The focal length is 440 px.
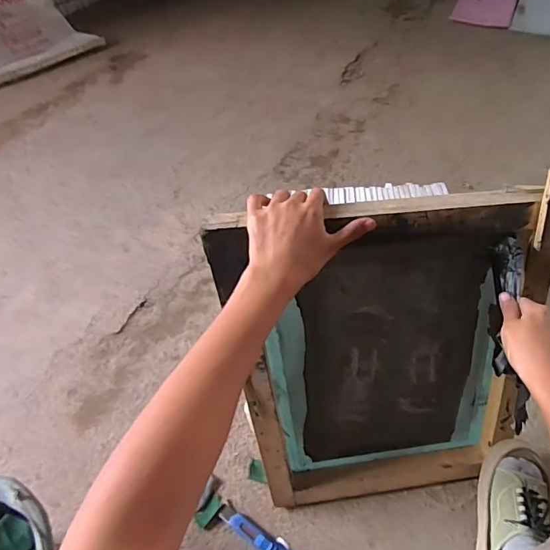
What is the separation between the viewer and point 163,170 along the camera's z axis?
1.348m

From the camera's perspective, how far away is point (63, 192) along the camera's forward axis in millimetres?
1328

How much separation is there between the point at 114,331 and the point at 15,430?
228mm

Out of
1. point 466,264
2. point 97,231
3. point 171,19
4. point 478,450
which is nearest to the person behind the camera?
point 466,264

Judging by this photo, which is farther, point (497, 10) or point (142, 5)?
point (142, 5)

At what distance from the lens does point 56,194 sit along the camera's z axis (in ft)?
4.333

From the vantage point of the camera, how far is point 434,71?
1595 mm

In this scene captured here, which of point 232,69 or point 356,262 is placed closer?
point 356,262

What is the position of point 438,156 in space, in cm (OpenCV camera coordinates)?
(48.3, -34.9, 123.0)

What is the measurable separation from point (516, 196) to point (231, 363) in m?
0.338

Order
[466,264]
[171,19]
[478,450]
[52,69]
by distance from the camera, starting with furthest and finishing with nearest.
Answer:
[171,19], [52,69], [478,450], [466,264]

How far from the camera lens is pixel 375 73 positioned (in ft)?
5.346

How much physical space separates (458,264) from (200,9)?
6.998 ft

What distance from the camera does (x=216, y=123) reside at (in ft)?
4.855

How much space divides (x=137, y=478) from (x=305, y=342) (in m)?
0.313

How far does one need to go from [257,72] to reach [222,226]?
4.557 ft

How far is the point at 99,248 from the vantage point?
1095mm

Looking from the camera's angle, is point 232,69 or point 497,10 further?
point 497,10

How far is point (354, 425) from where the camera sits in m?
0.629

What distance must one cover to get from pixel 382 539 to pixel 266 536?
17.3 cm

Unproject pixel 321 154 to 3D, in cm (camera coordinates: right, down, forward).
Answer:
(15.2, -35.8, 132.1)

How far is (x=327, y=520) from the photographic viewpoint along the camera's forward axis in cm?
66.1

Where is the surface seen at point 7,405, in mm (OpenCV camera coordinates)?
(-464, 238, 889)
